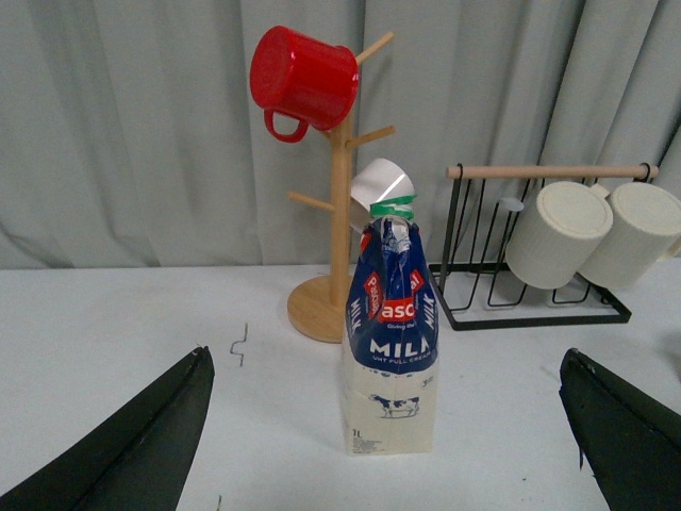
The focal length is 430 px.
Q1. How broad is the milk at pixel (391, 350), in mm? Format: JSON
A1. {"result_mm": 69}

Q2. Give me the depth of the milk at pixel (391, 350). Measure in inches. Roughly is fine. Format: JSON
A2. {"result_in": 11}

